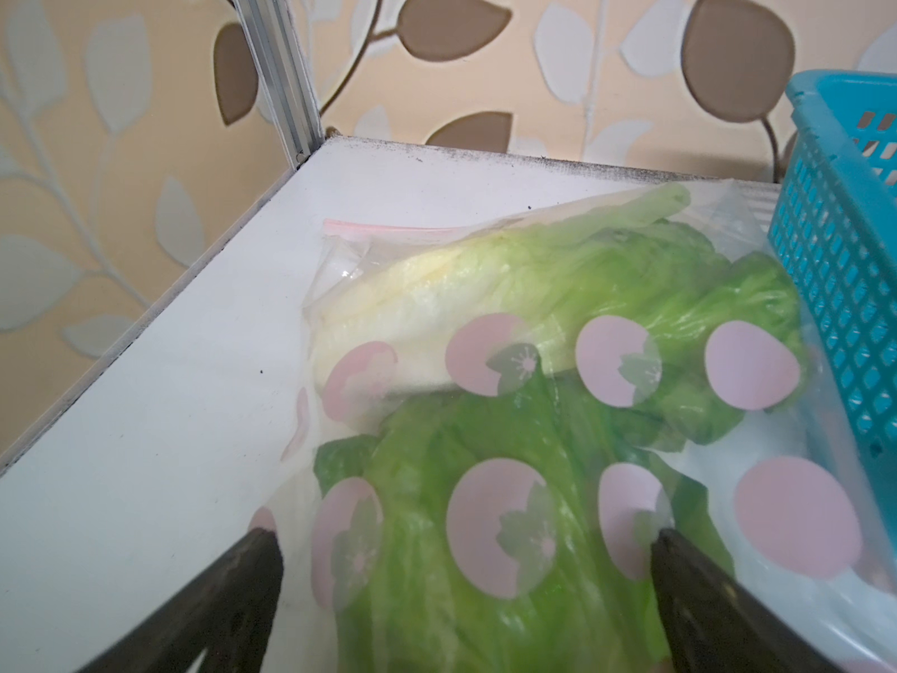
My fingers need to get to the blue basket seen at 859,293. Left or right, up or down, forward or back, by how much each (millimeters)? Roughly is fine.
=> Estimate: 169 mm right, 31 mm up and 88 mm forward.
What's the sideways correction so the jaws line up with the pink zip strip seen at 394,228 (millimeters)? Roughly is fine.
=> My estimate is 58 mm left.
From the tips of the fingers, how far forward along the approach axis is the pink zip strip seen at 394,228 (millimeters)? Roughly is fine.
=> Around 251 mm to go.
